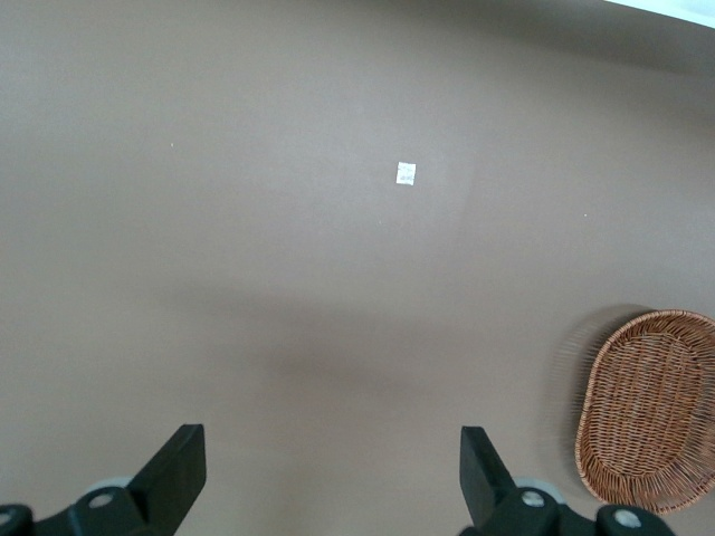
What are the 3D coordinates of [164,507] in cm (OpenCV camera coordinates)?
(-5.0, 6.0, 11.0)

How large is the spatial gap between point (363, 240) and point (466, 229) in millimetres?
142

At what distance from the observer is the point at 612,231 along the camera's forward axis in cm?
60.3

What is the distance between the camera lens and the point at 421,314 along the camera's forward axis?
0.61 meters

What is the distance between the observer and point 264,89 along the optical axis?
1.848 ft

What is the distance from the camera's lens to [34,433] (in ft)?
2.02

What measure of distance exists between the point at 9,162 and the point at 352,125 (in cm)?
45.5

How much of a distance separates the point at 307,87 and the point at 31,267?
44.6cm

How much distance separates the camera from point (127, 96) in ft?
1.84

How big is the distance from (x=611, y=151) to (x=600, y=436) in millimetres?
409

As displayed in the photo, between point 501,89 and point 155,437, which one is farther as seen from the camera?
point 155,437

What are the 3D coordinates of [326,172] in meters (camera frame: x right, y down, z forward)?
(-0.045, -0.136, 0.580)

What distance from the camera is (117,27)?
54.9 cm

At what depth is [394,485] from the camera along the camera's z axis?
0.64 m

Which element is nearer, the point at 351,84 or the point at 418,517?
the point at 351,84

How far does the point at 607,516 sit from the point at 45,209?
2.277ft

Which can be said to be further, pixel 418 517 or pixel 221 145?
pixel 418 517

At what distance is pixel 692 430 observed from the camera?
633 millimetres

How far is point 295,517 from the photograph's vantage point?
2.100 feet

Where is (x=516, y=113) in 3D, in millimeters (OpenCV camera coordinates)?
(209, -215, 577)

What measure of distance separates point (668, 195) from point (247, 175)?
581 millimetres
